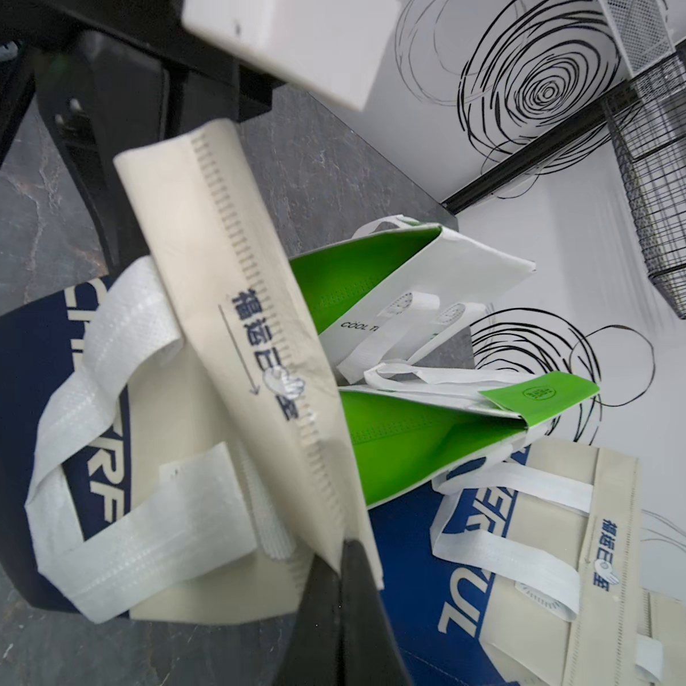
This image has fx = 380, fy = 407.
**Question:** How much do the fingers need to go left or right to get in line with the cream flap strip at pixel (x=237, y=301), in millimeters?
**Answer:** left: 26

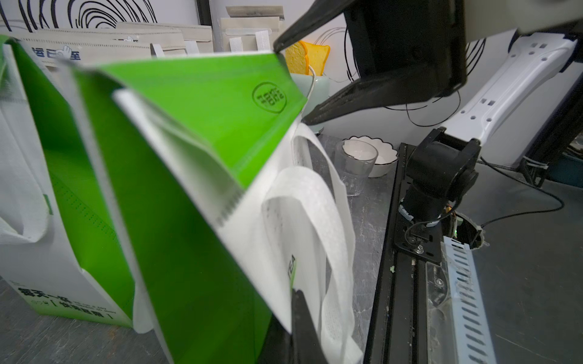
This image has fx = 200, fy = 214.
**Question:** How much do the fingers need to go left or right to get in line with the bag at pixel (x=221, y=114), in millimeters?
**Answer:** left: 21

